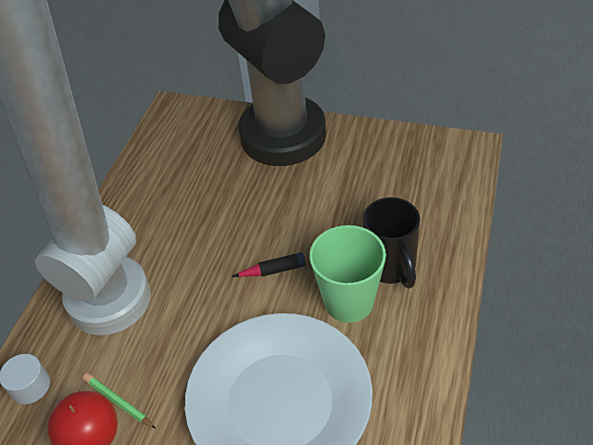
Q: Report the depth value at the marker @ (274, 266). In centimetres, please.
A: 89.9 centimetres.
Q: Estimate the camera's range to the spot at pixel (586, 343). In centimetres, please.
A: 171.7 centimetres.
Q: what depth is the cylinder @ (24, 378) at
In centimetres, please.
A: 79.8 centimetres.
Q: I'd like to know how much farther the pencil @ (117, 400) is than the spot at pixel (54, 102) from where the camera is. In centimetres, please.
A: 18.6 centimetres.
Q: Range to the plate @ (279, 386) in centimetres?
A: 80.3 centimetres.
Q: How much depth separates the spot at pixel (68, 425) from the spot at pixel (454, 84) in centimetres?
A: 165.4 centimetres.
